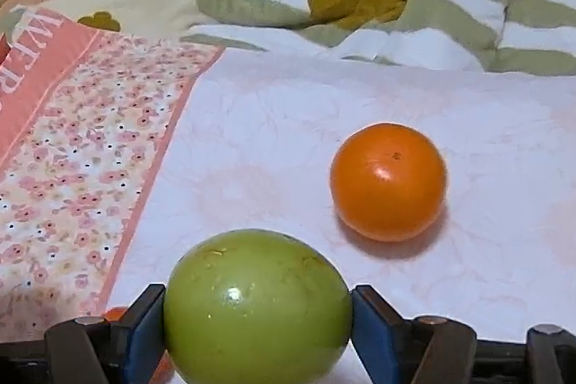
(1) If I drew a straight line from the pale sheet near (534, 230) to the green apple near (255, 316), how long would it be? (in cm) A rough figure will do. Digits only.
Solution: 20
(2) How far should the jaws open to grab the orange? (in cm) A rough figure will do. Digits only.
Solution: 6
